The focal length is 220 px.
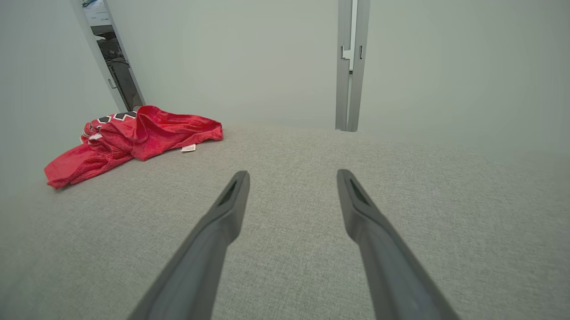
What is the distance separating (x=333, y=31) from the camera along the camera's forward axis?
2.047ft

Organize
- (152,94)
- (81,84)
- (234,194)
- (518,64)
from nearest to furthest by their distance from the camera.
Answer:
(234,194), (518,64), (81,84), (152,94)

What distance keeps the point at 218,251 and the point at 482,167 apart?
0.384 meters

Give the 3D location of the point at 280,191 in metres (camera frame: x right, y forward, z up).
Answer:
(-0.005, 0.291, -0.043)

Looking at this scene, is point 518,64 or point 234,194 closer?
point 234,194

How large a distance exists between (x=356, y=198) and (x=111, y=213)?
0.343 m

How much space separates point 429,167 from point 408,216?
0.115 meters

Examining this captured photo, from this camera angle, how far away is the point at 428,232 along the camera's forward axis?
0.219 meters

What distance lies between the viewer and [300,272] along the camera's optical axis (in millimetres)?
199

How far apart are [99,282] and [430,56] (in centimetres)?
77.8

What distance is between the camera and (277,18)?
663 millimetres

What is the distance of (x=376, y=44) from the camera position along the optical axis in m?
0.599

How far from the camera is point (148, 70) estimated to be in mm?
984

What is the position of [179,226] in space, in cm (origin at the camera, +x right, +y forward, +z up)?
(-12.5, 25.9, -8.1)

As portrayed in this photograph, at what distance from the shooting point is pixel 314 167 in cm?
33.0

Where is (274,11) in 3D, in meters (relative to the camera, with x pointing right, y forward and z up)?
(-0.033, 0.658, 0.449)

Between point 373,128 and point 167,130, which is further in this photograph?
point 373,128

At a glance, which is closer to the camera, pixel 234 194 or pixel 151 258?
pixel 234 194

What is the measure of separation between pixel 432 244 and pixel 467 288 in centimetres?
4.3

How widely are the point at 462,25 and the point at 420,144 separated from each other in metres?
0.372

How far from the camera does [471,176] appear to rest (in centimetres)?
29.0

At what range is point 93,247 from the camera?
0.253m

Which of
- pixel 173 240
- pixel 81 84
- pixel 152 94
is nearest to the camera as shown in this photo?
pixel 173 240
